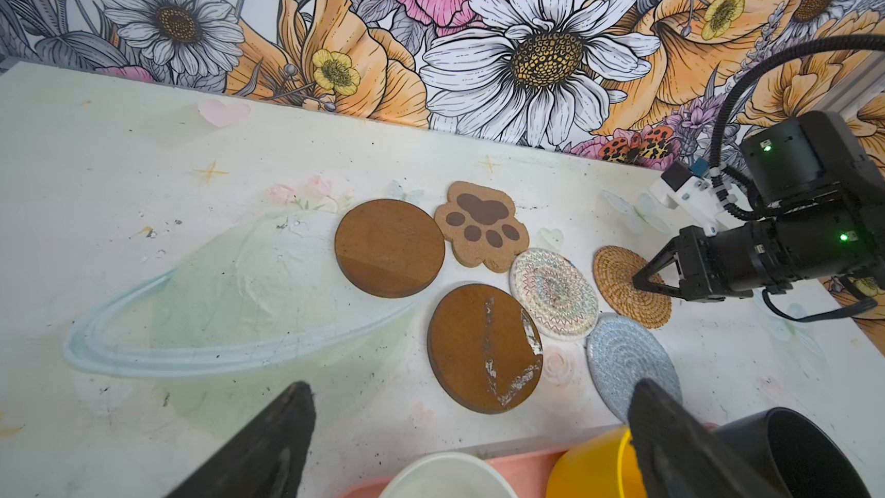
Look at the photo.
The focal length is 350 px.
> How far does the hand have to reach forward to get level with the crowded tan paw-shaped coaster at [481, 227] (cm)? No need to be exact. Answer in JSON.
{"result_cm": 30}
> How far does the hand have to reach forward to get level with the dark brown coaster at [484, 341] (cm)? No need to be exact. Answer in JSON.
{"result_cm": 17}
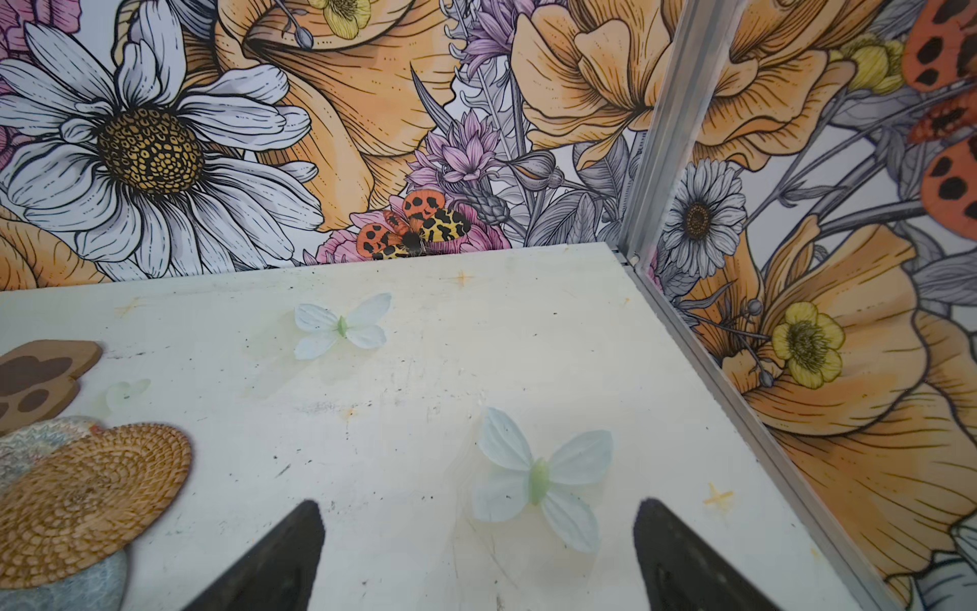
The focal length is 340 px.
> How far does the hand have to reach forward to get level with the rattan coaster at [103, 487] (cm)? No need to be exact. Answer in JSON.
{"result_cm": 11}
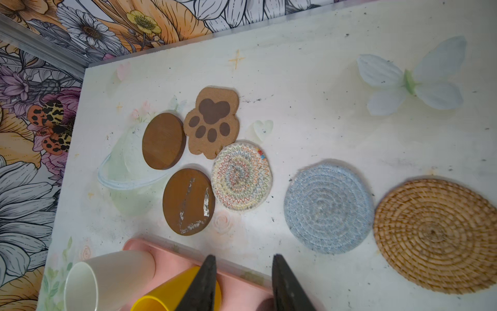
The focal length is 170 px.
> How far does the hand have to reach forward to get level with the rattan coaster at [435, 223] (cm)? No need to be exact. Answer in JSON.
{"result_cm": 8}
